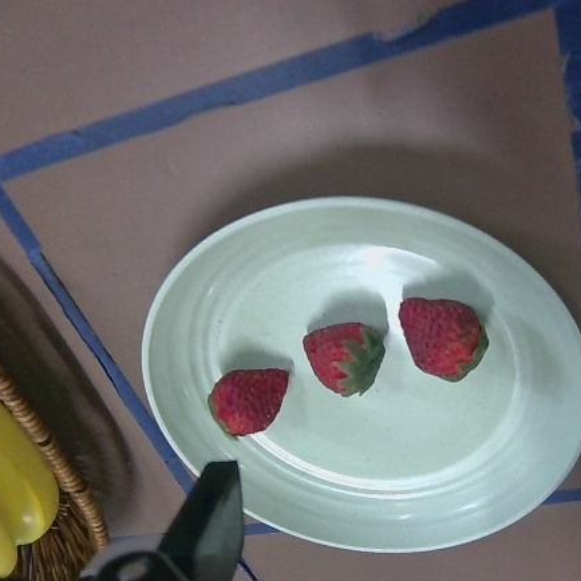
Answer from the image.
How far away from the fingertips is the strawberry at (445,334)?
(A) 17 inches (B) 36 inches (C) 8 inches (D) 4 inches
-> D
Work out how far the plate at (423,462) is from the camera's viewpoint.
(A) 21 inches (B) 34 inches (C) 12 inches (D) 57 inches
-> C
